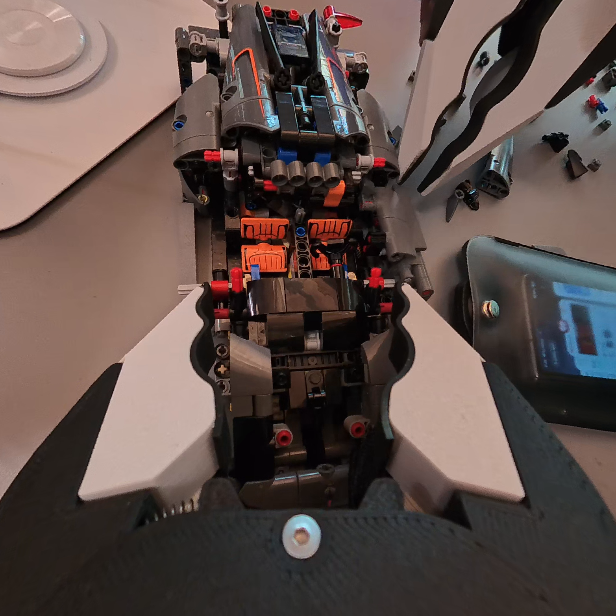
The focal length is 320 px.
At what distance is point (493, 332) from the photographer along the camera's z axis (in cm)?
18.1

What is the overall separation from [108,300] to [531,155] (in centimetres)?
32.3

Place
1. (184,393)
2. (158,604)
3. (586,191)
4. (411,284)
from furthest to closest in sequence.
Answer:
(586,191) → (411,284) → (184,393) → (158,604)

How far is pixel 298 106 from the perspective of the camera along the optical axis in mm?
147

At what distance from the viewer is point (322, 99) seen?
0.15 meters

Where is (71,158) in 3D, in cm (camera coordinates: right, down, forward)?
(-13.4, -8.5, 18.1)

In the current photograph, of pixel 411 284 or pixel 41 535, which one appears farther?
pixel 411 284

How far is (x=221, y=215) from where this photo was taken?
168mm

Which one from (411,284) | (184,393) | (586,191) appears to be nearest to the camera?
(184,393)

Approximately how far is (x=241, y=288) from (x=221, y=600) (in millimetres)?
110

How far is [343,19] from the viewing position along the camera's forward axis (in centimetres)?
19.4

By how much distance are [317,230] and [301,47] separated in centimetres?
9.2

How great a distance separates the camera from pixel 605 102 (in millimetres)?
303

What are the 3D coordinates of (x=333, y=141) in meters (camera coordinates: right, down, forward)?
(0.011, -0.074, 0.143)

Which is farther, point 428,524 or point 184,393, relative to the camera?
point 184,393

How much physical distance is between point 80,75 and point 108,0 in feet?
0.25

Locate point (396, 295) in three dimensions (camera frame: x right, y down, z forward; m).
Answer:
(0.034, -0.005, 0.123)

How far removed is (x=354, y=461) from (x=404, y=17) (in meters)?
0.36

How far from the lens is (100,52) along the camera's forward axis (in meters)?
0.20

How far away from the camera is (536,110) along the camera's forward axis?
0.503 feet

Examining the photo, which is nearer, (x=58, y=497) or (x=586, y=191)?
(x=58, y=497)

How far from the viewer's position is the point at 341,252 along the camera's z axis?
0.17 metres
